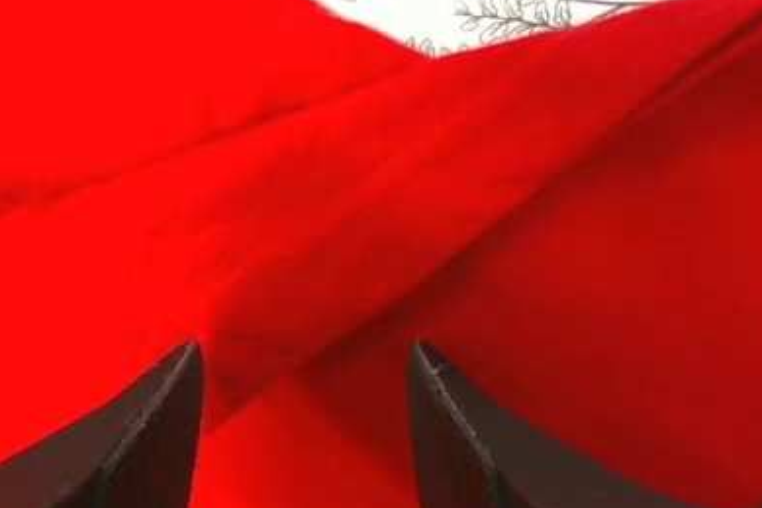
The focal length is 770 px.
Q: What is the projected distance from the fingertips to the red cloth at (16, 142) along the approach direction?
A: About 0.062 meters along the axis.
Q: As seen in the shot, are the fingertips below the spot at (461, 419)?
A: No.
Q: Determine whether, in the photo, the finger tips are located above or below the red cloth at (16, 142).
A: The finger tips appear below the red cloth at (16, 142) in the photo.
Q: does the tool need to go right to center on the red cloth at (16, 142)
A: no
